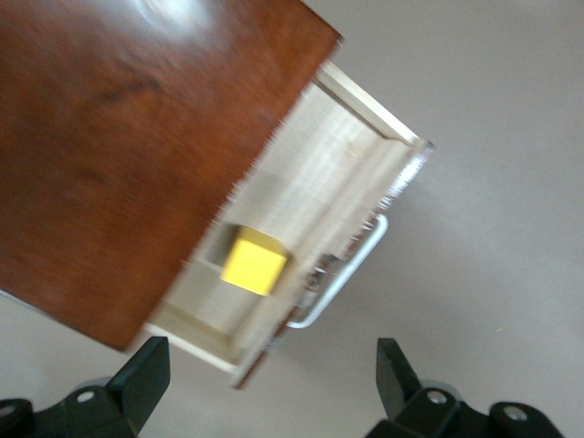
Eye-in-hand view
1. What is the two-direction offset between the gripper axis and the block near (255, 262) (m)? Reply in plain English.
The alignment correction needed for the block near (255, 262) in the gripper frame is 0.031m to the left and 0.005m up.
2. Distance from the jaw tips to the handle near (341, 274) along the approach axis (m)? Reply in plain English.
The forward offset of the handle near (341, 274) from the gripper's fingertips along the gripper's pointing direction is 0.200m.
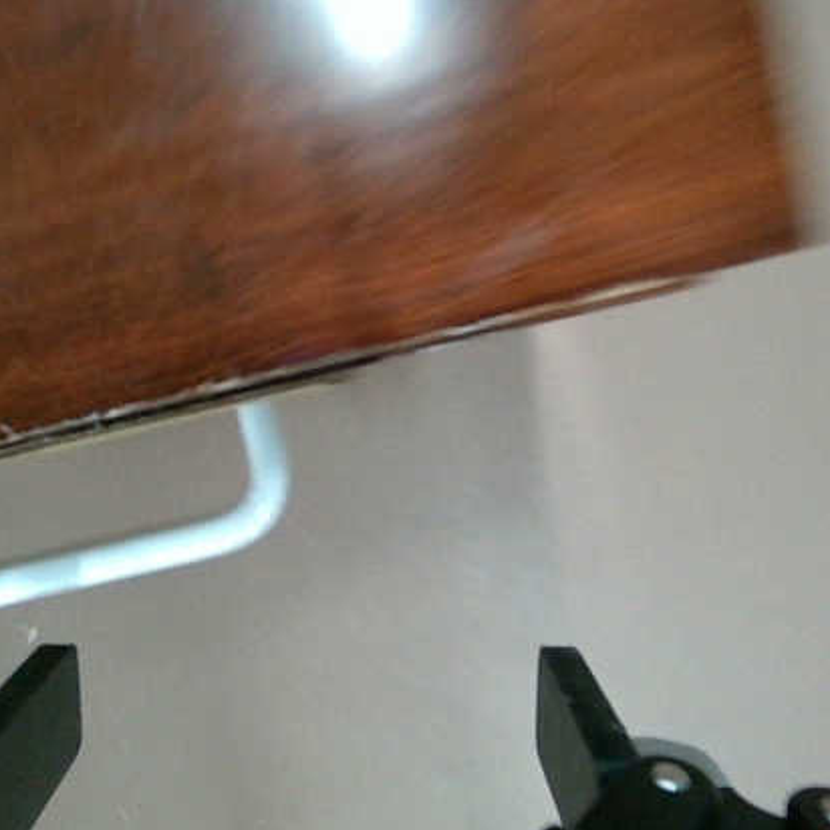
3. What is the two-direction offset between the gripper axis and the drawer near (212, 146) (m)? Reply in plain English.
The alignment correction needed for the drawer near (212, 146) in the gripper frame is 0.010m to the left and 0.101m up.
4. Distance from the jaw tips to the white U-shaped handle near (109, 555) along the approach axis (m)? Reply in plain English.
The forward offset of the white U-shaped handle near (109, 555) from the gripper's fingertips along the gripper's pointing direction is 0.163m.
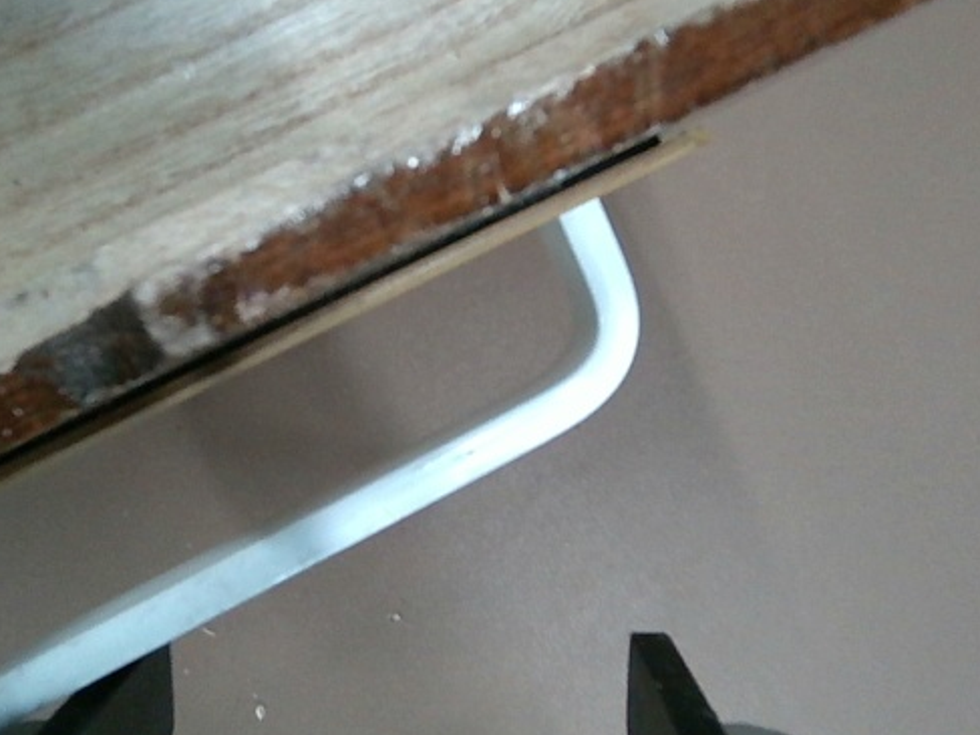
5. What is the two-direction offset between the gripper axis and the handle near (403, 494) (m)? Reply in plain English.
The alignment correction needed for the handle near (403, 494) in the gripper frame is 0.003m to the right and 0.046m up.
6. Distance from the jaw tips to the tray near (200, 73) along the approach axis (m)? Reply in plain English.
The forward offset of the tray near (200, 73) from the gripper's fingertips along the gripper's pointing direction is 0.029m.
